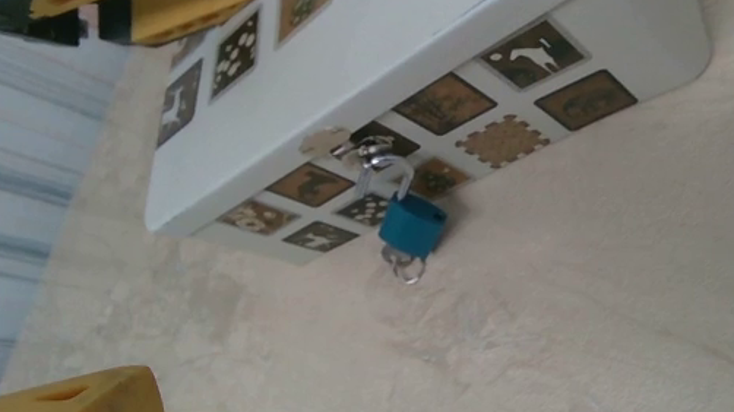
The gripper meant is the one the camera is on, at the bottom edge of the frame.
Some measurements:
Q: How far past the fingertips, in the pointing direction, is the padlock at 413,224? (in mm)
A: 137
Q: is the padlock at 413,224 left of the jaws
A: Yes.
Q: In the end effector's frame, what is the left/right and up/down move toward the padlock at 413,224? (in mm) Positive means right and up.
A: [-16, -48]
